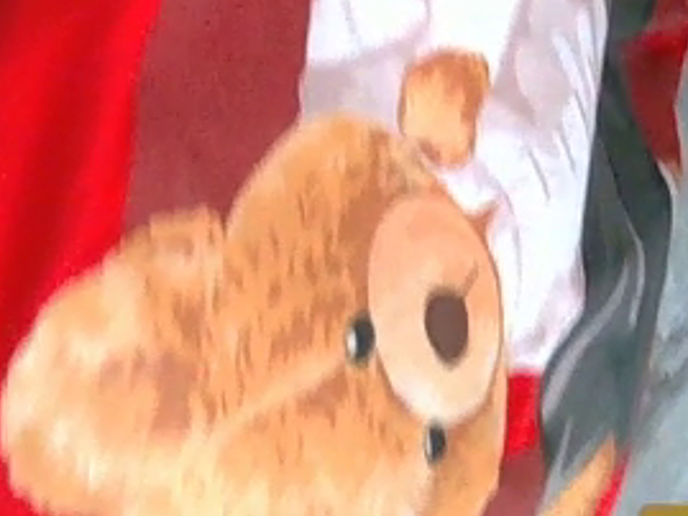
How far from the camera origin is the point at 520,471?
23.8cm

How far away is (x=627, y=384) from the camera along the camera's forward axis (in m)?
0.276

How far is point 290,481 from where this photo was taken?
0.178 metres

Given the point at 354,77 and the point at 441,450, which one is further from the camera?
the point at 441,450

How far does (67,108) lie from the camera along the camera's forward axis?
12.7 cm

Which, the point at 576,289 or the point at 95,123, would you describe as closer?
the point at 95,123

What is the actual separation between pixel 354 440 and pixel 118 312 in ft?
0.207

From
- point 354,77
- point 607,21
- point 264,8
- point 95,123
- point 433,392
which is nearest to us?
point 95,123

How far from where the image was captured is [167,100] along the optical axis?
139 mm

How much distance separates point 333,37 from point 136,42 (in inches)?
1.87

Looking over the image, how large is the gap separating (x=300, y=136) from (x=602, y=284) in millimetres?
116

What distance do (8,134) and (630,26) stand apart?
18.3 centimetres

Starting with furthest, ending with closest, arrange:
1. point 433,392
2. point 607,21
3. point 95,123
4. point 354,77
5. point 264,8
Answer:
point 607,21 → point 433,392 → point 354,77 → point 264,8 → point 95,123

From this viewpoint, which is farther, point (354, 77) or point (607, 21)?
point (607, 21)

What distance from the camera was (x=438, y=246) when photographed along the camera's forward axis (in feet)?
0.664

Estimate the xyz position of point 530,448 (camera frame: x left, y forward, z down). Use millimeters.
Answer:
(-43, 241, 44)

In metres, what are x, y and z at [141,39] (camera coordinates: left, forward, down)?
(0.027, 0.131, -0.029)

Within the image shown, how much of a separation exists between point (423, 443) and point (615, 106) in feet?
0.340

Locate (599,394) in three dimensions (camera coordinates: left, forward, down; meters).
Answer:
(-0.065, 0.264, 0.035)

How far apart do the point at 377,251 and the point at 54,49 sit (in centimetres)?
8.0

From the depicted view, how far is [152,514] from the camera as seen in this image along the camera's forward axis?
0.159m

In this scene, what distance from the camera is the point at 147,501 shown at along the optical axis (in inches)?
6.18

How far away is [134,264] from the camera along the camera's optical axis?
142mm
